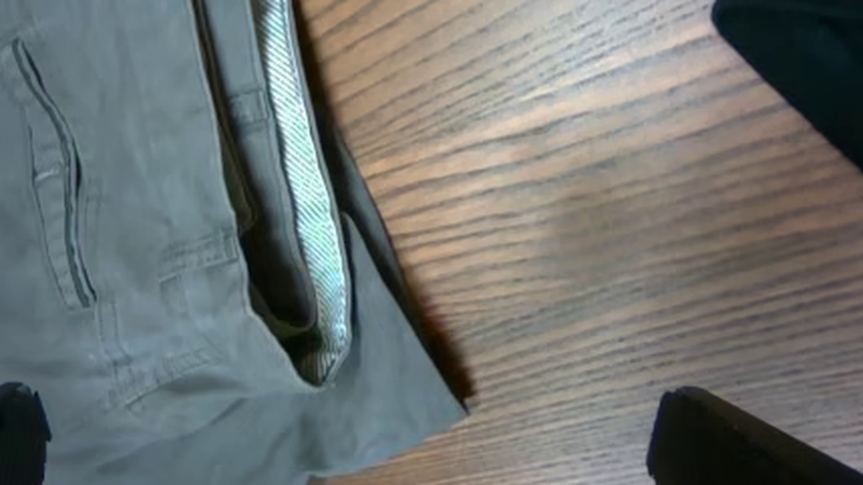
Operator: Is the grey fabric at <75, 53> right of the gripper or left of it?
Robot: Pretty sure it's left.
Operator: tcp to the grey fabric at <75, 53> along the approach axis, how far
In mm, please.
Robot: Roughly 219 millimetres ahead of the tips.
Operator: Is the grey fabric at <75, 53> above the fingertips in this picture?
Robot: Yes.
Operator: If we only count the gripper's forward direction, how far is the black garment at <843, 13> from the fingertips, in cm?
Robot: 10.8 centimetres ahead.
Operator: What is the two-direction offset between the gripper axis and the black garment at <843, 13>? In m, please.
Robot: The gripper should go 0.134 metres right and 0.039 metres up.
